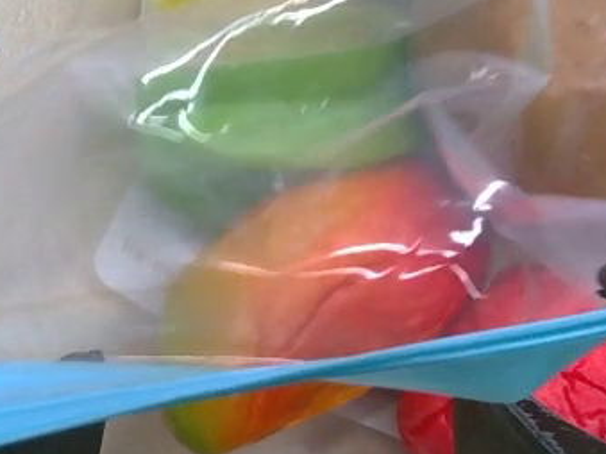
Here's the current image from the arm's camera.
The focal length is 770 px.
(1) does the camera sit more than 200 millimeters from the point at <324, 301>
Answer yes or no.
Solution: no
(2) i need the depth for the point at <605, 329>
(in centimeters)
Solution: 7.9 centimeters or so.
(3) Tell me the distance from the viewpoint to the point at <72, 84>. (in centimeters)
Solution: Somewhere near 19.7 centimeters.
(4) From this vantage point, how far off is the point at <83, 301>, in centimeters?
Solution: Roughly 18.5 centimeters from the viewpoint.
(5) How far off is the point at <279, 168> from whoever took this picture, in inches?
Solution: 7.0 inches from the camera.
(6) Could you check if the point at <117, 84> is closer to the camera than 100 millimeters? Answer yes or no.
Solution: no
